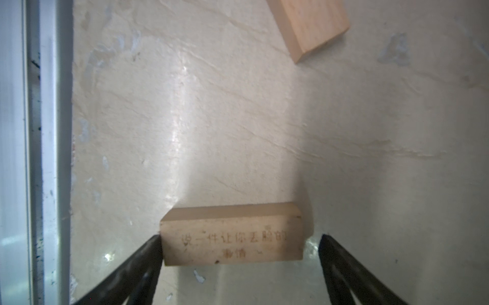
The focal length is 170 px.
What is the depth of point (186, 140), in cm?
10.0
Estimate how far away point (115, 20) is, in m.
0.093
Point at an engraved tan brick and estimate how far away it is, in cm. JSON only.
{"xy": [231, 237], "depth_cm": 9.1}
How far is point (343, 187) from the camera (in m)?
0.102
